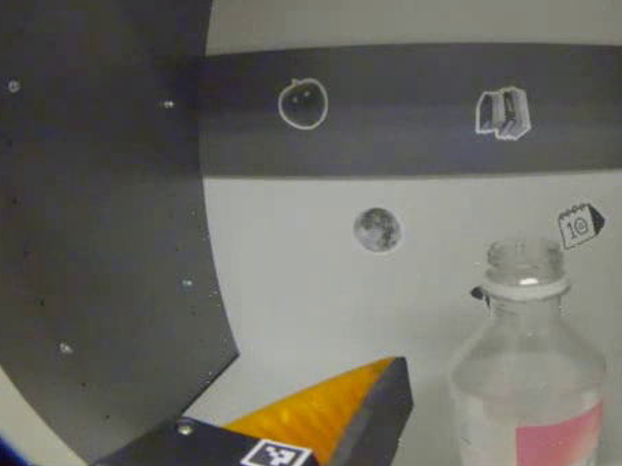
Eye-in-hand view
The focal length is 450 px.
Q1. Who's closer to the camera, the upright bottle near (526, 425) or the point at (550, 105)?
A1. the upright bottle near (526, 425)

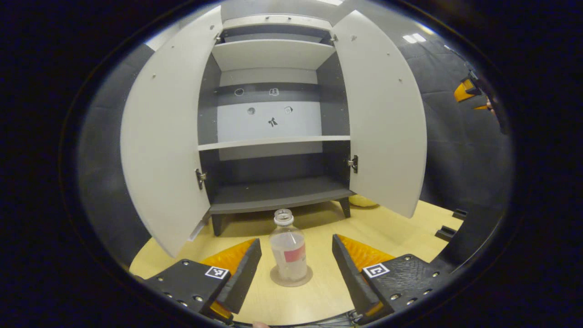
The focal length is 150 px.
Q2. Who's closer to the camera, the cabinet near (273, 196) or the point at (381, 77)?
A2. the point at (381, 77)

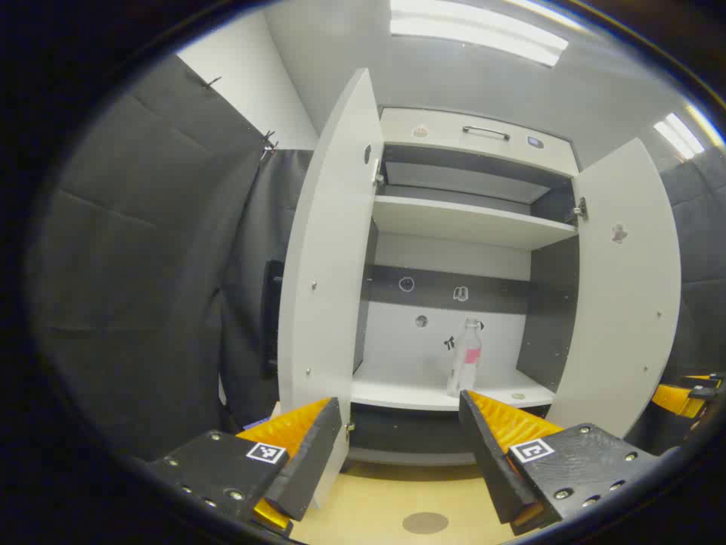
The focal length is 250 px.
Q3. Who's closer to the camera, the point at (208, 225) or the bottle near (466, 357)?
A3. the bottle near (466, 357)

